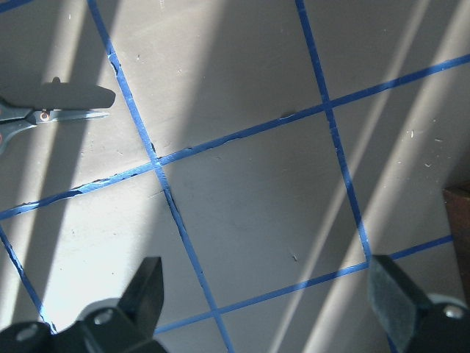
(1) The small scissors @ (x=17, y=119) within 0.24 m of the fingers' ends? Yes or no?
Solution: No.
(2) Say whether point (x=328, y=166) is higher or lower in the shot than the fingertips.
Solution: Higher.
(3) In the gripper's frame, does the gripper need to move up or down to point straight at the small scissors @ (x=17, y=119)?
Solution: Up.
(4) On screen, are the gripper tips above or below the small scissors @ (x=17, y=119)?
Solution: Below.
